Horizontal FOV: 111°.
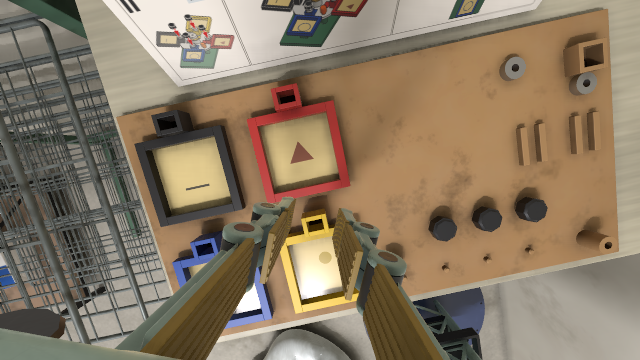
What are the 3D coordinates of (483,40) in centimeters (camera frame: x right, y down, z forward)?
(18.8, -16.0, 25.8)

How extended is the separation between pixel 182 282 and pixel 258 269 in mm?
94

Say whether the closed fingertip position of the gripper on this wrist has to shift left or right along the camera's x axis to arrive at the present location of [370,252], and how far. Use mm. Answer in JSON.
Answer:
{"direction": "right", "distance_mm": 34}

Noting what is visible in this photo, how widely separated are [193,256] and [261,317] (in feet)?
0.374

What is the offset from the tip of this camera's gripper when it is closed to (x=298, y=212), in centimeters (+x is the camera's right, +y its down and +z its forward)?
(-2.1, -0.1, 8.3)

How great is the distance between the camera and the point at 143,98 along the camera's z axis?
26.6cm

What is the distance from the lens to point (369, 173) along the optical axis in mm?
275

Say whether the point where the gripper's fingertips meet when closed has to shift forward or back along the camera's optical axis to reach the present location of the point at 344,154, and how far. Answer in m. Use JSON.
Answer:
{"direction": "forward", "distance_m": 0.075}

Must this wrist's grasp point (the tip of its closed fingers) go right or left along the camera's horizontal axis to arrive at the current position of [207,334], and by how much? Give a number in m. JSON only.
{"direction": "left", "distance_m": 0.032}

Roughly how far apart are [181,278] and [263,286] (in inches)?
3.93

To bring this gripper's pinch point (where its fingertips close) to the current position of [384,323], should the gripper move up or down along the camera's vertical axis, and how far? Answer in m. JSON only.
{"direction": "down", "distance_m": 0.019}

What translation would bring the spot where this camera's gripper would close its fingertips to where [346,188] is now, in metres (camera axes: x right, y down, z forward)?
(0.038, -0.031, 0.081)

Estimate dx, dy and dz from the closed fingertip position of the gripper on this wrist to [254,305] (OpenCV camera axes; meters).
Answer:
(-0.080, 0.122, 0.096)

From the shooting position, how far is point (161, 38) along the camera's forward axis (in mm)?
210

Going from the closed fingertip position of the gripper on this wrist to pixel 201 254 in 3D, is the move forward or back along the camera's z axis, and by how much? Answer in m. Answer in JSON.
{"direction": "forward", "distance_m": 0.066}

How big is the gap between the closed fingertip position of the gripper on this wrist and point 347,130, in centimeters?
12.9

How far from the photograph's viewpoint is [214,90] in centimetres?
26.6

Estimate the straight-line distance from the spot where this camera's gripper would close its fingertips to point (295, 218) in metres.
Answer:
0.088

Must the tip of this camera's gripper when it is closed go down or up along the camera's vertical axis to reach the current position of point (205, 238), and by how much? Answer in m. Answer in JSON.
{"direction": "down", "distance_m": 0.026}

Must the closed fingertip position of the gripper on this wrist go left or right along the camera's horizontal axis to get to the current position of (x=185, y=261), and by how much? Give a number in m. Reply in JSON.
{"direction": "left", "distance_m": 0.157}
